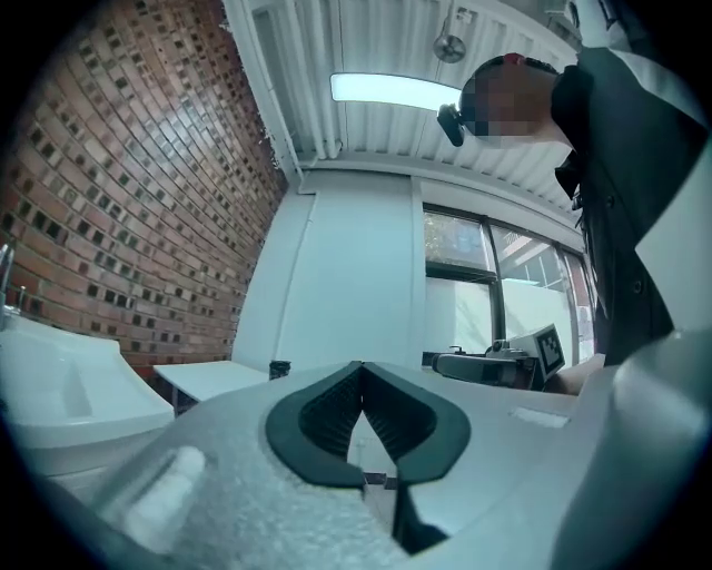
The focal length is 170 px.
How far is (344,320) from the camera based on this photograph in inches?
44.34

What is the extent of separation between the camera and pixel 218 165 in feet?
2.299

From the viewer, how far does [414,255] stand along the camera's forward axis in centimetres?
126.4

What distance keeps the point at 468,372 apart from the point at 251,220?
147.9 cm

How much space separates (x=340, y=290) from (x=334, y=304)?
114mm

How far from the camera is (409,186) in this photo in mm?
1539

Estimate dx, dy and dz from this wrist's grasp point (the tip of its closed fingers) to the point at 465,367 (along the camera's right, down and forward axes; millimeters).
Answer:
(117, 48, 53)

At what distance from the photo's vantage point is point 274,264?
127.7cm

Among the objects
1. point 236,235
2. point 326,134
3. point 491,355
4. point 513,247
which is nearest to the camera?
point 491,355

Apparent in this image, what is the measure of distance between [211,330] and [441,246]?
211.3 centimetres

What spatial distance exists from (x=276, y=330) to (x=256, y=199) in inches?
39.99

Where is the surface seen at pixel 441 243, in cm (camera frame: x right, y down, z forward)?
(89.6, -40.8, 169.0)

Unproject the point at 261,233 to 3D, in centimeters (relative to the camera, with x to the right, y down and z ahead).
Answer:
(-82.1, -40.8, 129.8)

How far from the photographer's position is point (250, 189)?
41.02 inches

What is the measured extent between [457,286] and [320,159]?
1.906 metres

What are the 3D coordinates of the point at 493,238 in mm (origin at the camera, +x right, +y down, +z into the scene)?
(1609, -502, 1658)

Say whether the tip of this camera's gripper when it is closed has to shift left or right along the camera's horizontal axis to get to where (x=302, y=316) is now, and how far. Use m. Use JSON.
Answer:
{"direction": "left", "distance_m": 0.402}

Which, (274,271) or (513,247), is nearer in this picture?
(274,271)

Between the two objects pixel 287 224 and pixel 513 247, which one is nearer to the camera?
pixel 287 224

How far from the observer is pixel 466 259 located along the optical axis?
5.347ft

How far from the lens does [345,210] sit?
56.48 inches

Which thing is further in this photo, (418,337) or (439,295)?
(439,295)

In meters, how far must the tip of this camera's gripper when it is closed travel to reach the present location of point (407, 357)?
1.066

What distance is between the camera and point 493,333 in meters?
1.367

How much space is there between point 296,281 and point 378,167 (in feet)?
4.554

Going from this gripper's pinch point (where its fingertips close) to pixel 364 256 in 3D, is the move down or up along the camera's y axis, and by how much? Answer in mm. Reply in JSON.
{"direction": "up", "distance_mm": 240}

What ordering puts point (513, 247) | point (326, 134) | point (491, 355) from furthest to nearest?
point (513, 247) → point (326, 134) → point (491, 355)
